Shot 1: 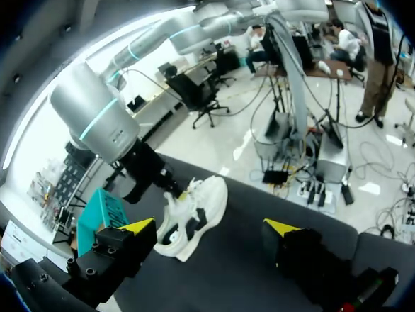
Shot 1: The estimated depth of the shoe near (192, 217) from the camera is 37.5 cm.
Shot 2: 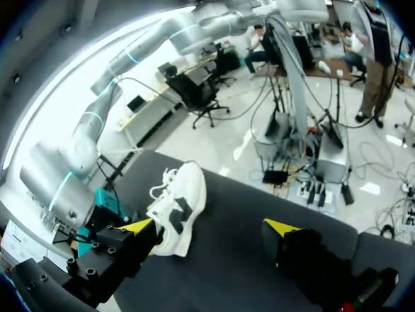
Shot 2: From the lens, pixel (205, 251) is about 35.6 cm away.
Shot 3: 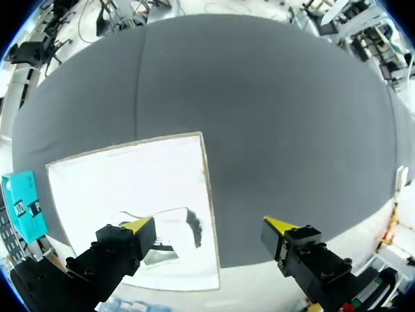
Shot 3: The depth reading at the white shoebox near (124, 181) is 29.1 cm.
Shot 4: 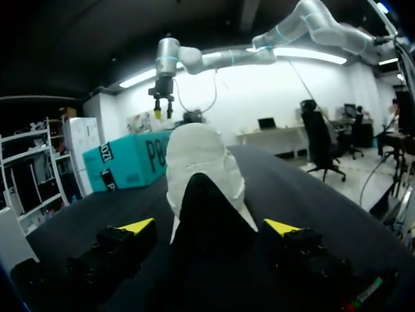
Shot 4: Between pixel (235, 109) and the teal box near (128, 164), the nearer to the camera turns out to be the teal box near (128, 164).
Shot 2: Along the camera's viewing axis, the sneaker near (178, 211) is 37.7 cm out.
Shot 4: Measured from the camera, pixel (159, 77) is 54.8 cm away.
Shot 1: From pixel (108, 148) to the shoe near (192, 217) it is 27.4 cm.
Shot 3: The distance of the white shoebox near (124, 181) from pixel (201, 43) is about 36.3 cm.
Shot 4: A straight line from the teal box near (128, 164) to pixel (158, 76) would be 38.8 cm long.
